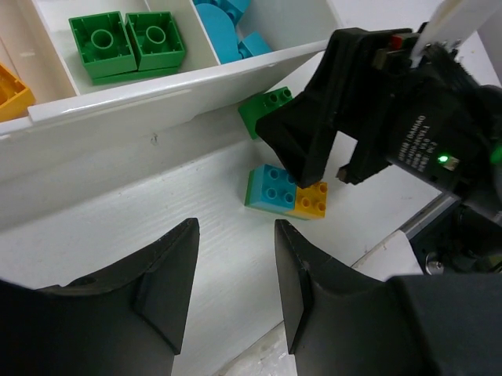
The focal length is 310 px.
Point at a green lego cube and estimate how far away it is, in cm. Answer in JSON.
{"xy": [107, 55], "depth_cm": 20.0}
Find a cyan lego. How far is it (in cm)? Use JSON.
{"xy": [272, 193], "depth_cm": 24.4}
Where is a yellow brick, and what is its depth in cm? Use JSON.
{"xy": [312, 197], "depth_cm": 26.0}
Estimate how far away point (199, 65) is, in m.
0.21
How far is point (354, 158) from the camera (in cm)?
19.9
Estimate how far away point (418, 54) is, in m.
0.16
